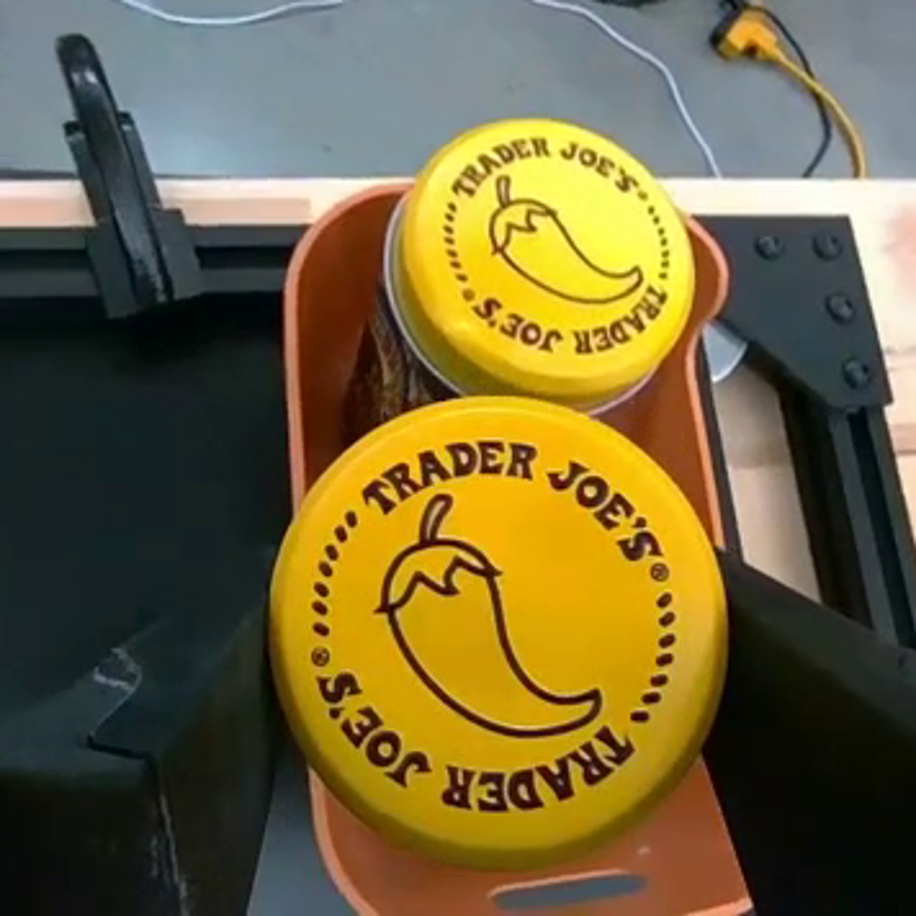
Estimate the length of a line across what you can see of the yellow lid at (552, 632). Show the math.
Physical size ≈ 4.6 cm
Opposite edges: (271, 632), (724, 632)
Size in the image = 724 − 271 = 453 px
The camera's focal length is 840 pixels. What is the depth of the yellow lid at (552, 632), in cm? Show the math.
Depth = focal length × physical size / size in the image = 840 × 4.6 / 453 = 8.5 cm
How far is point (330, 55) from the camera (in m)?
1.234
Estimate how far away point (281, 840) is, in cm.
20.4
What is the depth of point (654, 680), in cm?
8.3
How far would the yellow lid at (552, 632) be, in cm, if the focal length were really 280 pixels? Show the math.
Depth = focal length × physical size / size in the image = 280 × 4.6 / 453 = 2.8 cm
